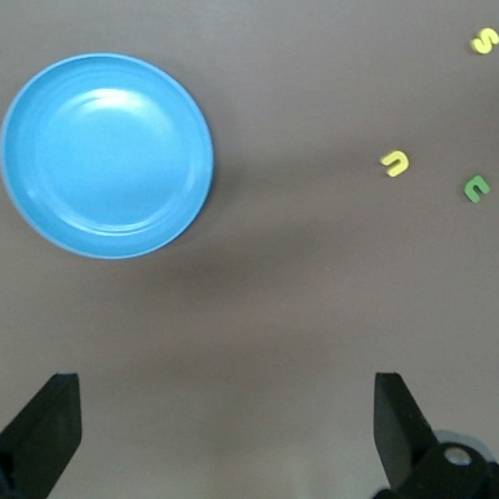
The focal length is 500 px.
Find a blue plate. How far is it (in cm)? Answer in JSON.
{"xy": [106, 151], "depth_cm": 49.2}
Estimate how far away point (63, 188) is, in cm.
49.6
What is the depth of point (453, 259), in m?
0.556
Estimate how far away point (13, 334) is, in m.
0.533
